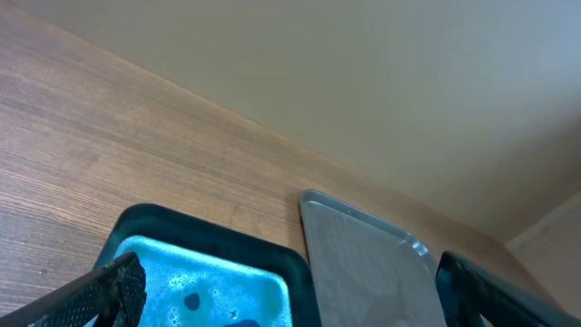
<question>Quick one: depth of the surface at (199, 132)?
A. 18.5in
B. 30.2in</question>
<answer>A</answer>
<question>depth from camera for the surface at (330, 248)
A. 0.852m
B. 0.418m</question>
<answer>B</answer>
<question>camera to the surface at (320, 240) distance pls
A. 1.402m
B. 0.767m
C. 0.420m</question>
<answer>C</answer>
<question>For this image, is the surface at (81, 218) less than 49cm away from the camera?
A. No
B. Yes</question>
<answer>B</answer>
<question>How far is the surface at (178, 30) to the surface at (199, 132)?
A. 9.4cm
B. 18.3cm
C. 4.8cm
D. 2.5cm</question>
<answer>B</answer>
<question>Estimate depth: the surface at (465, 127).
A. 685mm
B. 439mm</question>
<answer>A</answer>
